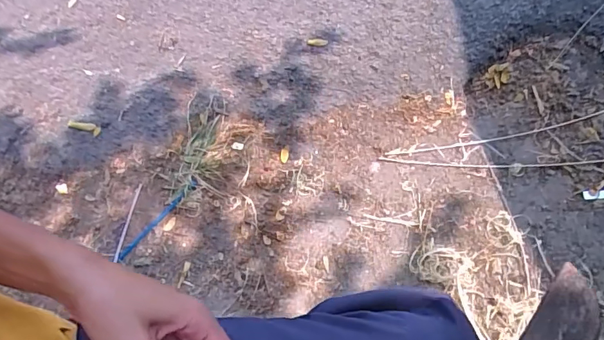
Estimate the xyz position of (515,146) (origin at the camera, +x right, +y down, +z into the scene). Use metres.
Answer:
(0.516, -0.057, 1.066)

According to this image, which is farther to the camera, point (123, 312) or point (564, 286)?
point (123, 312)

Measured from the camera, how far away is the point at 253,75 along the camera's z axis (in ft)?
3.99

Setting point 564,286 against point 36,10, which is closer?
point 564,286

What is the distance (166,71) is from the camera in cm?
125.2

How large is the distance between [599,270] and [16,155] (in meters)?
1.35

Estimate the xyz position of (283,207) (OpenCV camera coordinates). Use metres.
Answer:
(-0.040, 0.083, 1.028)

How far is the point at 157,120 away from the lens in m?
1.19

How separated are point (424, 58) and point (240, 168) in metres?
0.56

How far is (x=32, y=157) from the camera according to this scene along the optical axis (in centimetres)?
117.1

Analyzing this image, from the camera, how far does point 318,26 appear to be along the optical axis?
1281 millimetres

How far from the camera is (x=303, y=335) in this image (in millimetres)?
425

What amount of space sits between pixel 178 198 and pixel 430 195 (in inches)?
22.41

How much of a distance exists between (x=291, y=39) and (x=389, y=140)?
15.91 inches

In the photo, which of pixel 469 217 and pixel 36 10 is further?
pixel 36 10

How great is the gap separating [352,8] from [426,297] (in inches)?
41.75

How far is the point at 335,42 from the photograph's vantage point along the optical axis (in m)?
1.24

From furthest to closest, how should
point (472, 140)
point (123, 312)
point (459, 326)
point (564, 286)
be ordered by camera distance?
point (472, 140), point (459, 326), point (123, 312), point (564, 286)

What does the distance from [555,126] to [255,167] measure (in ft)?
2.43

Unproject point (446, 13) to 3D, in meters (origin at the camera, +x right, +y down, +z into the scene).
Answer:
(0.403, -0.438, 1.237)

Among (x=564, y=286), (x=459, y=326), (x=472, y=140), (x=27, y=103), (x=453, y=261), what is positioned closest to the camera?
(x=564, y=286)

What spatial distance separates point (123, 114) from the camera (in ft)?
3.95

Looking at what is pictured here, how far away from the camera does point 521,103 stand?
3.721 feet
